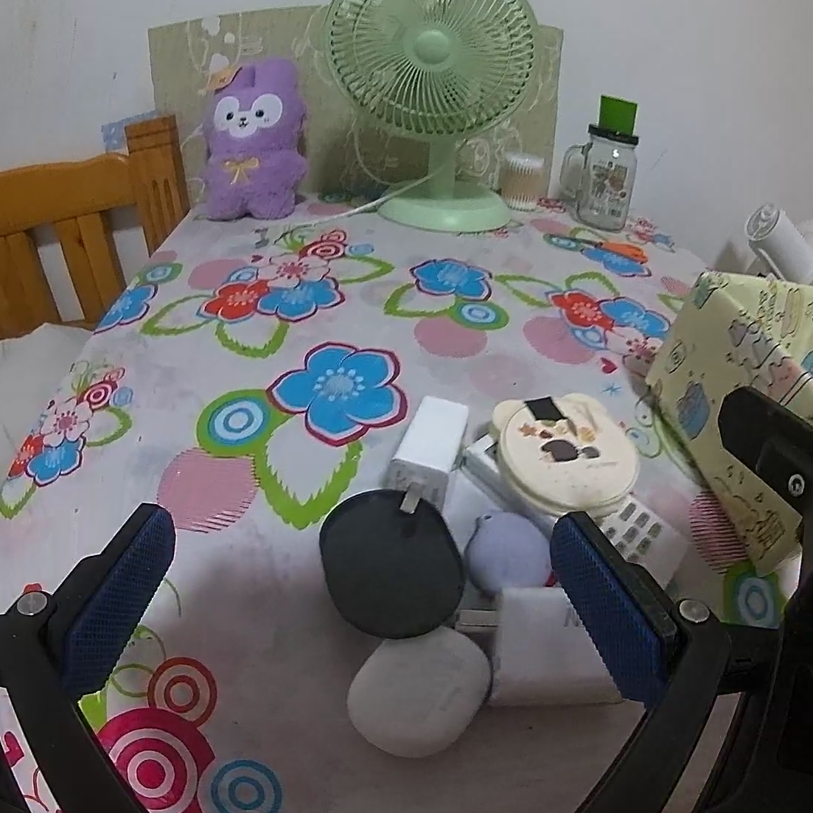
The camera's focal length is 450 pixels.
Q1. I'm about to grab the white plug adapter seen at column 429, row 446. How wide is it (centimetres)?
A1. 2.6 centimetres

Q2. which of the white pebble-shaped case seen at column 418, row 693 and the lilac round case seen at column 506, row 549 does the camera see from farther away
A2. the lilac round case

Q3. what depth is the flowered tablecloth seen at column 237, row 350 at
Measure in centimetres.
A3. 31.7 centimetres

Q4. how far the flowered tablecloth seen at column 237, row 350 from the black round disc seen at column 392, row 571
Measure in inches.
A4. 8.0 inches

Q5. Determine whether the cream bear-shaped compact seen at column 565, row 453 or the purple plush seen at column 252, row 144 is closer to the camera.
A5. the cream bear-shaped compact

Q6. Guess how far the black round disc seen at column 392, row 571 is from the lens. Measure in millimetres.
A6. 169 millimetres

